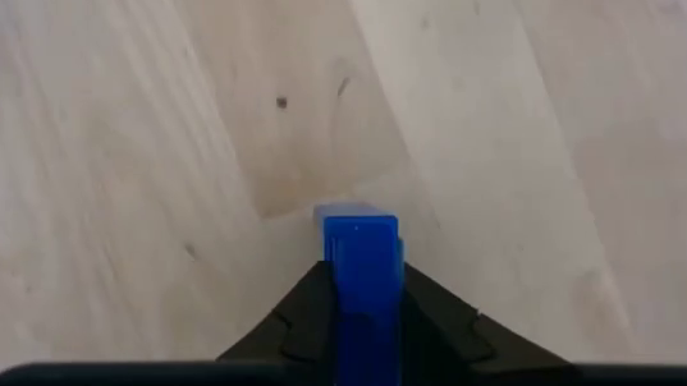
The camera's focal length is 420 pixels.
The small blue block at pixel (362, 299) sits 9 cm from the camera.
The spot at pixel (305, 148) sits 13 cm from the camera.
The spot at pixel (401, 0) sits 13 cm from the camera.
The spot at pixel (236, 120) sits 12 cm from the camera.
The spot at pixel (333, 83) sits 13 cm from the camera.
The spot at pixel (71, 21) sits 12 cm from the camera.
